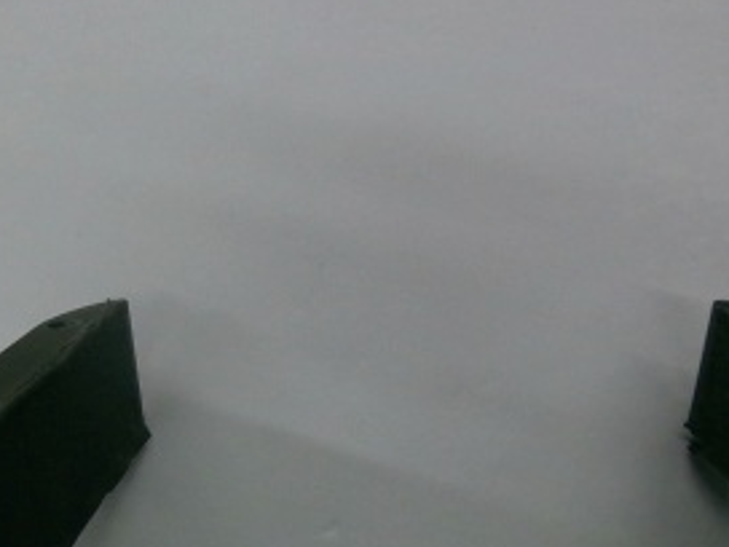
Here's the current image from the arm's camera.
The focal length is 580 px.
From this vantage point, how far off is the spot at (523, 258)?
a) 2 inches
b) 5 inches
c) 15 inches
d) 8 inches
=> b)
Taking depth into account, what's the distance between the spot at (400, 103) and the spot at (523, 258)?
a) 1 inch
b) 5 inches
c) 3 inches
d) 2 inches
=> d)
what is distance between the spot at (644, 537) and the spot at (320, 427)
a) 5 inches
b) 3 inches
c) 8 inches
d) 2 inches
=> d)
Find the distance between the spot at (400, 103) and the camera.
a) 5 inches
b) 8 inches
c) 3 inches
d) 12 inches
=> a)
